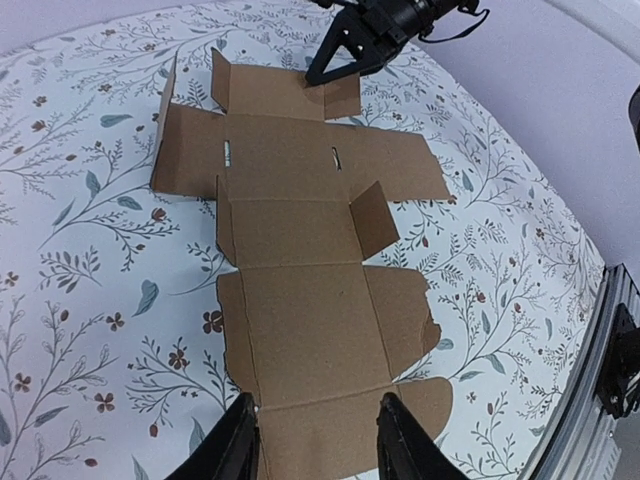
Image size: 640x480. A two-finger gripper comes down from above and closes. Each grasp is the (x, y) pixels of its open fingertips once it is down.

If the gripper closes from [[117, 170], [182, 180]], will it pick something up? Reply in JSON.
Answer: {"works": false, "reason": "misses"}

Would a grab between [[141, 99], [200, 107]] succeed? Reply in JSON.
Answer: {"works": true}

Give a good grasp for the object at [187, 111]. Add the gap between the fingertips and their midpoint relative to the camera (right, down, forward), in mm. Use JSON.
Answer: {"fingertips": [[131, 137], [200, 96]], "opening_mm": 77, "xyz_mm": [-126, -101, 256]}

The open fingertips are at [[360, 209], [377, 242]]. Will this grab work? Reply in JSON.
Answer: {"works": false, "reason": "too_narrow"}

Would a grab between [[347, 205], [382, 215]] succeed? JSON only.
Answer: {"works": true}

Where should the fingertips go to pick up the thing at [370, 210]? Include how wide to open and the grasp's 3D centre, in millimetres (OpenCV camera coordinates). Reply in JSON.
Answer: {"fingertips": [[351, 185], [388, 270]], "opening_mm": 85, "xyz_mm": [45, -8, 290]}

